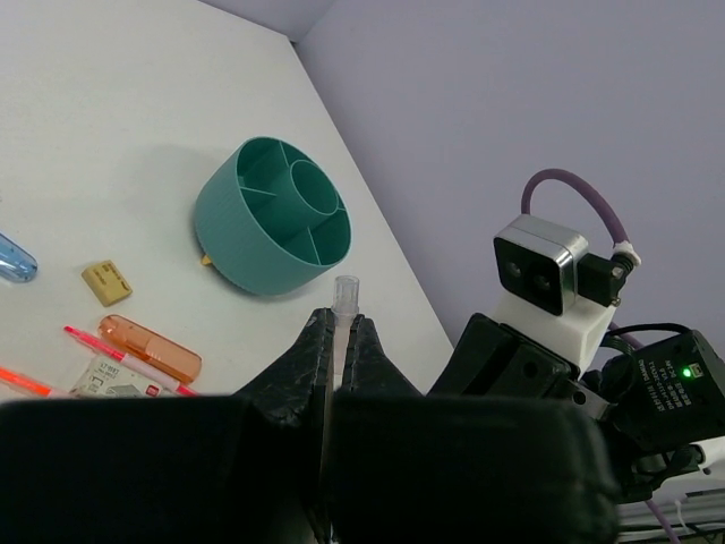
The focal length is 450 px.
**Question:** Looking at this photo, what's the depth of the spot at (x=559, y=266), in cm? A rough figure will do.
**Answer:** 20 centimeters

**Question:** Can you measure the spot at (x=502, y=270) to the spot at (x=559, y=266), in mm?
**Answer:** 35 millimeters

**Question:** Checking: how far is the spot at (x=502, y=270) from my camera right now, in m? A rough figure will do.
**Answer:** 0.24 meters

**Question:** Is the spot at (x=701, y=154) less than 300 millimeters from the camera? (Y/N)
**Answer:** N

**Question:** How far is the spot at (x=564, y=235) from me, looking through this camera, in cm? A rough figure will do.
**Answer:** 21 centimeters

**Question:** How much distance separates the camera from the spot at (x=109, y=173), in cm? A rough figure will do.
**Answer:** 40 centimeters

